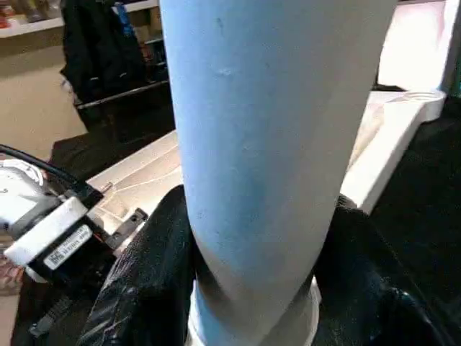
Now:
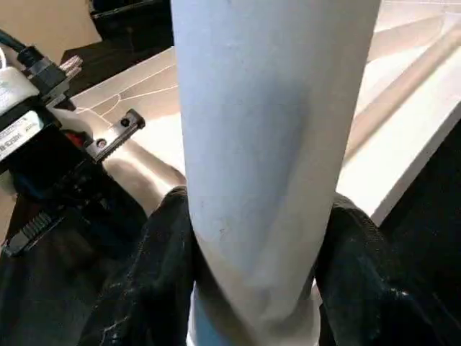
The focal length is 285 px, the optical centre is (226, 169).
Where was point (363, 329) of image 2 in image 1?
on the gripper
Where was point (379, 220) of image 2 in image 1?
hidden
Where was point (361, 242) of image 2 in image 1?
on the gripper
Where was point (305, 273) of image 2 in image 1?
on the gripper
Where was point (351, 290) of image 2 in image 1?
on the gripper
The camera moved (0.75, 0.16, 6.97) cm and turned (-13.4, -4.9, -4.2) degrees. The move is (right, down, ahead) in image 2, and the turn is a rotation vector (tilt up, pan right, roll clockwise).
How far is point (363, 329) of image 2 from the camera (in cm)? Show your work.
Match in image 1: it moves with the camera, so can't triangulate
Depth ≈ 6.2 cm
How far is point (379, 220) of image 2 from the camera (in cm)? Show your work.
Match in image 1: hidden, so can't triangulate
Depth ≈ 18.1 cm
